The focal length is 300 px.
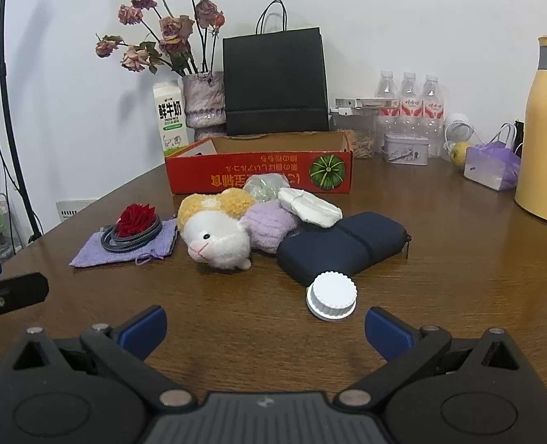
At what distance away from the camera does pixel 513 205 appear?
412 mm

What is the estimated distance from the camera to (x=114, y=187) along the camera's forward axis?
1.058m

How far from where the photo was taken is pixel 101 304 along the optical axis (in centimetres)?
26.0

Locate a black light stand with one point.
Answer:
(5, 105)

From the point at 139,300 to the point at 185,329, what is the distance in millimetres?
70

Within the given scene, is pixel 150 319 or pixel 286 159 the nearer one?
pixel 150 319

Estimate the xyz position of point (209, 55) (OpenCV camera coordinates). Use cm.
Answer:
(-18.4, -48.7, 78.1)

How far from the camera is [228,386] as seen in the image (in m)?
0.177

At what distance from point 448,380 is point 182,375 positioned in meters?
0.181

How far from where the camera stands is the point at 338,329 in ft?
0.718

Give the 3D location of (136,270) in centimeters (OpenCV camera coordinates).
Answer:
(-15.3, 5.3, 31.4)

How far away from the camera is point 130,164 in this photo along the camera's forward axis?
995 millimetres

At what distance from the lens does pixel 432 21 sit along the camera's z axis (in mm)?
598

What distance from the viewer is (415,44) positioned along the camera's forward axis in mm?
640

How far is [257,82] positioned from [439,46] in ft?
1.643

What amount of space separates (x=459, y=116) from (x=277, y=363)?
750 mm

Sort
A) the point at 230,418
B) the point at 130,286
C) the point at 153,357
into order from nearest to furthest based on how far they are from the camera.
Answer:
the point at 230,418
the point at 153,357
the point at 130,286

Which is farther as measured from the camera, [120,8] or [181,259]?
[120,8]
